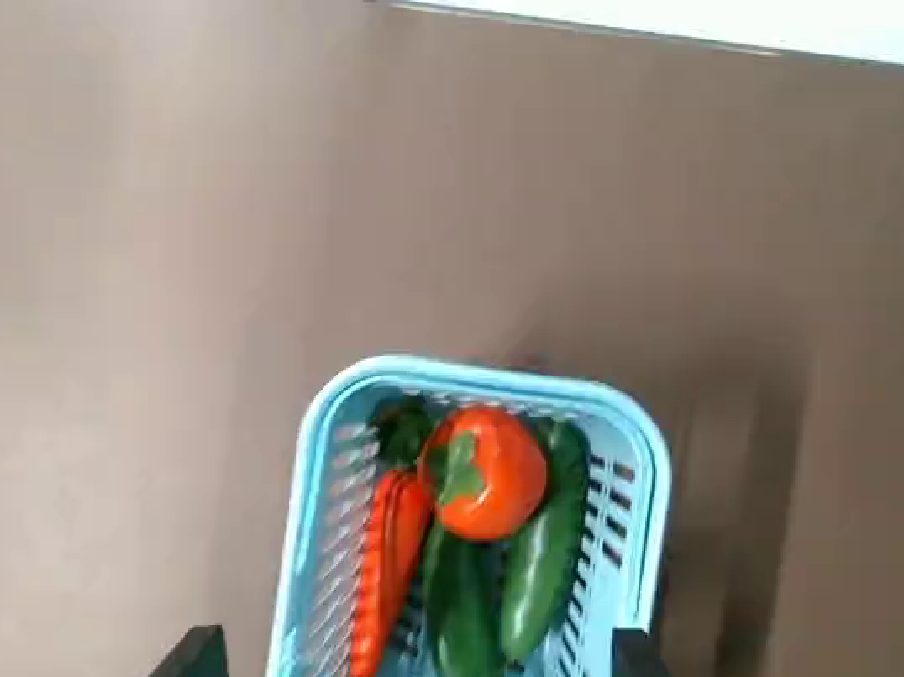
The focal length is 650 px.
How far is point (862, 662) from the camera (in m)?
0.495
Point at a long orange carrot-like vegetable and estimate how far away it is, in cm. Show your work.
Position in the image: (382, 572)
Endpoints: (360, 571), (408, 585)
Size in pixels = √((408 − 360)² + (585 − 571)²) = 50 px
Real size ≈ 3.7 cm
Distance from the camera = focal length × real size / size in pixels = 650 × 3.7 / 50 = 48.1 cm
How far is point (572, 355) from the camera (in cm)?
49.4
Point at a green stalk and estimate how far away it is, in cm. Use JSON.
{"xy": [457, 469], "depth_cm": 42.5}
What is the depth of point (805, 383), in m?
0.491
